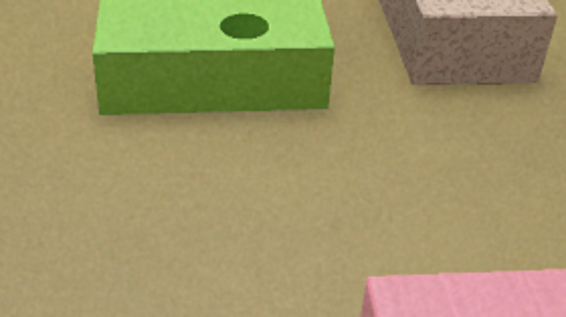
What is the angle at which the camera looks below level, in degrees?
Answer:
41
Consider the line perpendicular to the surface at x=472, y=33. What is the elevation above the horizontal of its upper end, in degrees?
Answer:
0
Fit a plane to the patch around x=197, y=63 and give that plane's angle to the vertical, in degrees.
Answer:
0
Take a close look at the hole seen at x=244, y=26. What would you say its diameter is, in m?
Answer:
0.017
